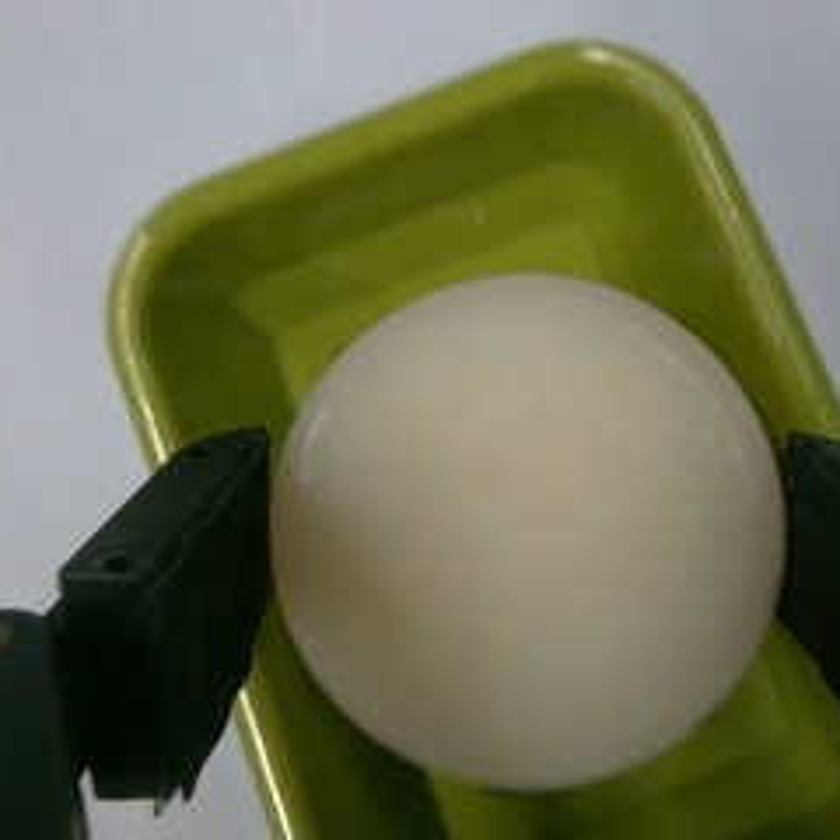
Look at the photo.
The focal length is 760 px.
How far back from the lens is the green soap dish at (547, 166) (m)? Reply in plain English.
The distance from the camera to the green soap dish at (547, 166) is 0.126 meters.

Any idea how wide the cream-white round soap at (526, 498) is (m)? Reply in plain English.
The true width of the cream-white round soap at (526, 498) is 0.053 meters.

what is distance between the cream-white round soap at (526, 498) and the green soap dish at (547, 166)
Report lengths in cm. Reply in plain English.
The distance of the cream-white round soap at (526, 498) from the green soap dish at (547, 166) is about 7.3 centimeters.

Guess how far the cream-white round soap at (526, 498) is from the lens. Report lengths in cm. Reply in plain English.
From the lens, the cream-white round soap at (526, 498) is about 7.3 centimeters away.

